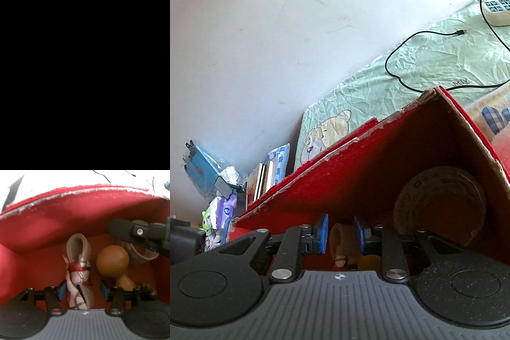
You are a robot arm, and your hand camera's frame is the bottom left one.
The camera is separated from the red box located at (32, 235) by 132 mm.
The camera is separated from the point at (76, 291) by 122 mm.
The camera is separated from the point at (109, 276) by 160 mm.
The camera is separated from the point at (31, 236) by 133 mm.
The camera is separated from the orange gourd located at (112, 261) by 147 mm.
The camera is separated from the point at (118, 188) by 91 mm.
